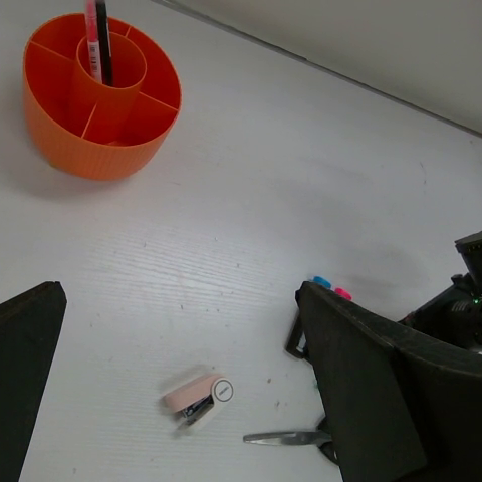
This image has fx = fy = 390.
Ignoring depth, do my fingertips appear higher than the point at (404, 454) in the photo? Yes.
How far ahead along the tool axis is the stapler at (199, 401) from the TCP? Close to 0.04 m.
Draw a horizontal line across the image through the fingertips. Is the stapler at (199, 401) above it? No.
